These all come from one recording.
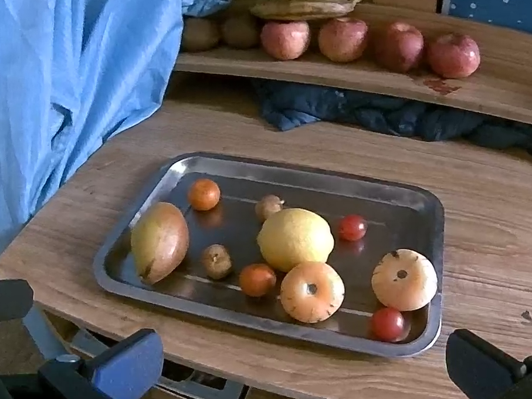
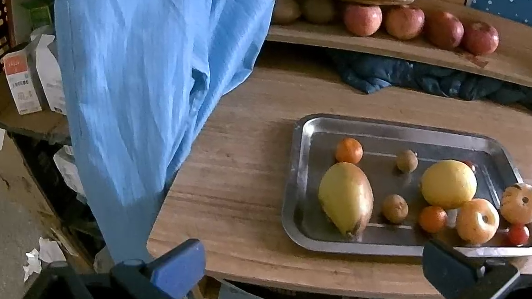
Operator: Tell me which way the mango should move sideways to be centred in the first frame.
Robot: right
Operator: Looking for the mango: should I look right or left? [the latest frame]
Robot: right
